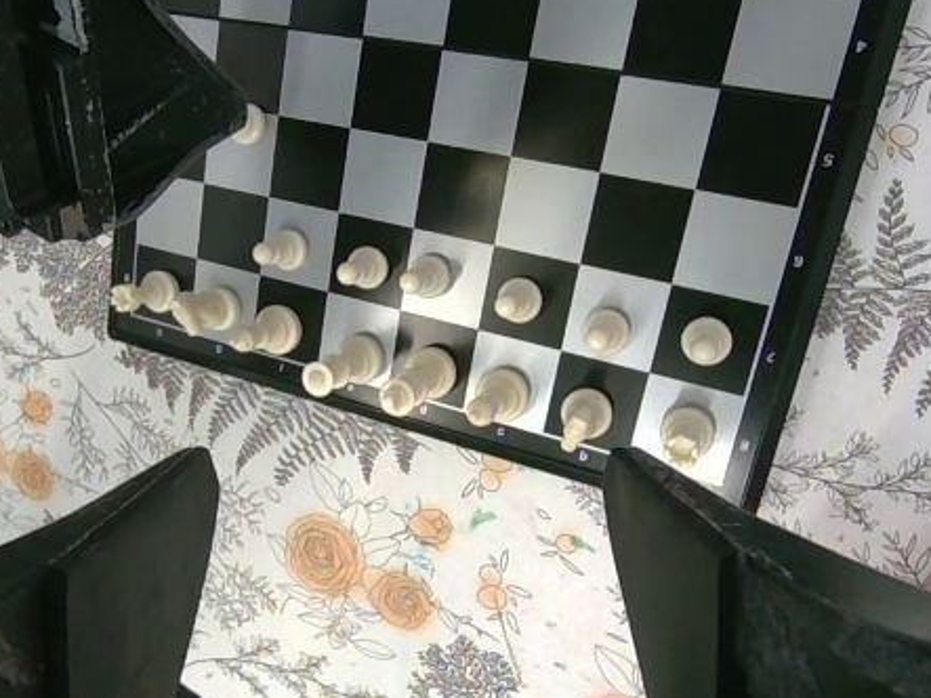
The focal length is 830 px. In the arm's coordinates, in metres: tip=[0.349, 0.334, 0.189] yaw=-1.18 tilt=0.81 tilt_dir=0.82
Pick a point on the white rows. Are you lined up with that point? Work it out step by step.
White rows: pixel (427, 368)
Going straight down, the gripper lands at: (588, 357)
Gap right in the image ≈ -0.057 m
Gap up in the image ≈ -0.006 m
Image right, in the arm's axes = (cos(yaw), sin(yaw)) = (cos(-1.18), sin(-1.18)) = (0.381, -0.925)
Image up, in the arm's axes = (-sin(yaw), cos(yaw)) = (0.925, 0.381)
Move = gap right × image right + gap up × image up = -0.057 × (0.381, -0.925) + (-0.006) × (0.925, 0.381) = (-0.027, 0.050) m
New position = tip + move = (0.349, 0.334) + (-0.027, 0.050) = (0.322, 0.384) m
Distance to move = √((-0.027)² + 0.050²) = 0.057 m
Lined up (within 0.02 m)? 0.057 ≥ 0.02, so no
